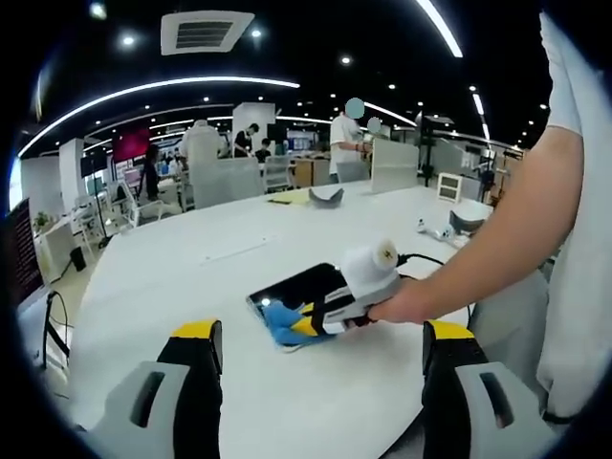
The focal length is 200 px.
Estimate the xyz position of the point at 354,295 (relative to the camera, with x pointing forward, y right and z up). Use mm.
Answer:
(253, 47, -79)

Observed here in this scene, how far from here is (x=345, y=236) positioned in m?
0.687

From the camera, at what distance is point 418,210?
1.005m

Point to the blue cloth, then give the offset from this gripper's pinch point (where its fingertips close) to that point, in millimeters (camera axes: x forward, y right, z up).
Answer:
(282, 320), offset (189, -57, -93)

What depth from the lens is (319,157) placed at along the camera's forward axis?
16.979 feet

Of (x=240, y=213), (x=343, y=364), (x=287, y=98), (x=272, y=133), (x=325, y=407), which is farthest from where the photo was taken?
(x=287, y=98)

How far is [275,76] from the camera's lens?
11.642 feet

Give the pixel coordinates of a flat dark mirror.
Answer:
(298, 287)

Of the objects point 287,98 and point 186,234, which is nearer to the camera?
point 186,234

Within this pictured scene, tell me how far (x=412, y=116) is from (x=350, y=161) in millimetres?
5300

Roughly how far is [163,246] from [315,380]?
2.255 ft

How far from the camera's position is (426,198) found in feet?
4.293

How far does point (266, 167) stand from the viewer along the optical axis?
117.58 inches

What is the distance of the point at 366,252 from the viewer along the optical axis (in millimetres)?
240

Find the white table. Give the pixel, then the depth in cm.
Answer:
(210, 277), 45.2 cm

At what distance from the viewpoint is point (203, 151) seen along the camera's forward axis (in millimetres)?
1636

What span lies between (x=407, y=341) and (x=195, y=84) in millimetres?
5497

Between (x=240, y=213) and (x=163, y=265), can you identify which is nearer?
(x=163, y=265)

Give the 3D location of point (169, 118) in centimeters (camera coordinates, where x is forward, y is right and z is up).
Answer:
(431.8, -473.1, 370.0)

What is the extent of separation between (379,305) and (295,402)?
0.179 metres
